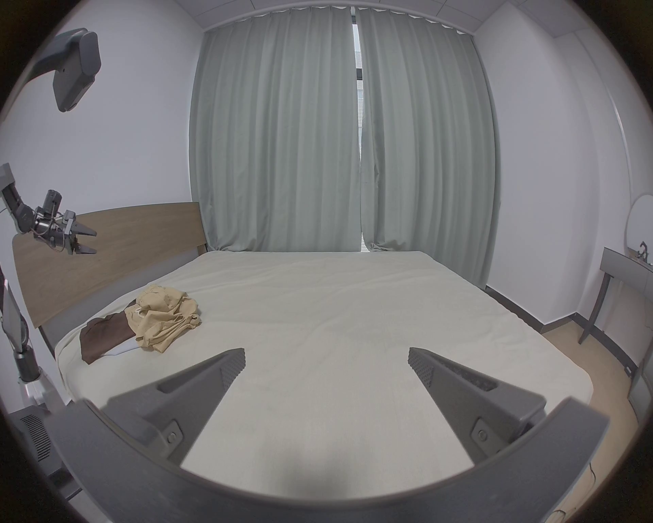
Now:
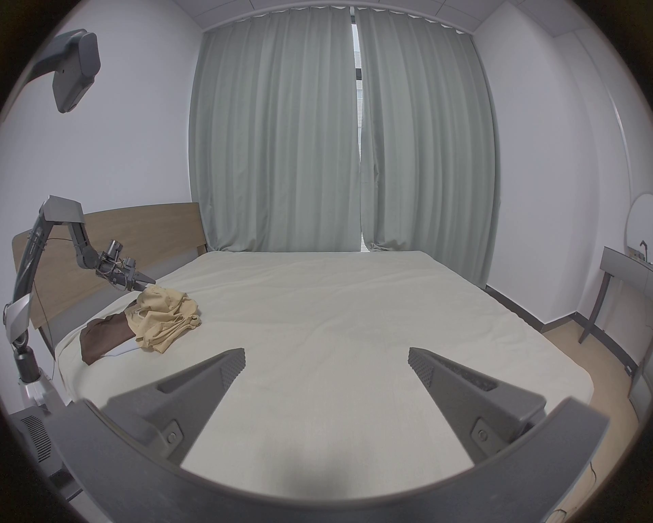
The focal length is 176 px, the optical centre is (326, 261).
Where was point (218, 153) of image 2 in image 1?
[218, 153]
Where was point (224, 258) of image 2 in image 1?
[224, 258]
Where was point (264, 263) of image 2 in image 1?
[264, 263]
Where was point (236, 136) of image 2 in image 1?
[237, 135]
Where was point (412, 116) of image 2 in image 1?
[412, 117]
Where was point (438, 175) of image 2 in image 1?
[438, 176]
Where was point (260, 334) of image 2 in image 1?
[259, 334]
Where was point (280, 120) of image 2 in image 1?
[281, 119]
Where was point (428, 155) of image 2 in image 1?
[428, 156]
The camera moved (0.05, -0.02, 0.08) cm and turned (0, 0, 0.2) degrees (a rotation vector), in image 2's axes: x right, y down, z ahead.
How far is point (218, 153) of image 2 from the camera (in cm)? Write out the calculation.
Match in image 1: (218, 153)
Lens distortion: too large to triangulate
Depth by eye ~ 122.8 cm
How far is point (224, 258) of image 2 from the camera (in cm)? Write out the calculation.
Match in image 1: (224, 258)
Lens distortion: too large to triangulate
Depth by eye ~ 129.1 cm
